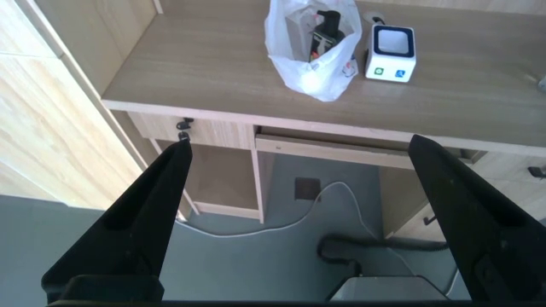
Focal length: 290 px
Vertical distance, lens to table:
40.1 cm
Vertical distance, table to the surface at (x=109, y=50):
4.5 cm
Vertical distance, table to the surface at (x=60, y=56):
10.5 cm
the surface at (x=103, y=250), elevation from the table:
32.5 cm
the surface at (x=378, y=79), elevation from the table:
0.0 cm
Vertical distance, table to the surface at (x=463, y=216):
31.4 cm
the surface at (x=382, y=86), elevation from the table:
0.0 cm
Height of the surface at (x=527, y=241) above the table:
32.8 cm
